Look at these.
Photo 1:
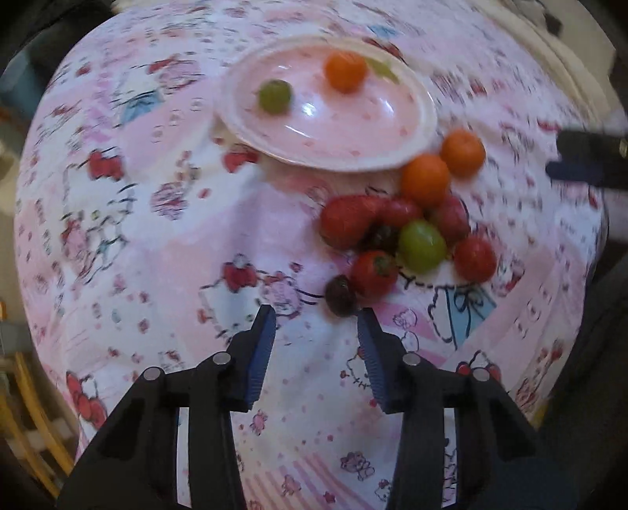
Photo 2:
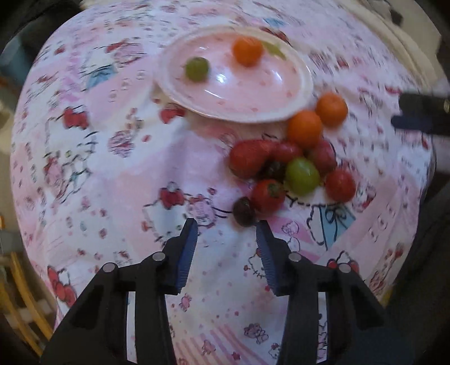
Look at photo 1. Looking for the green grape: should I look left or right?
Right
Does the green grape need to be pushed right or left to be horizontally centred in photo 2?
Left
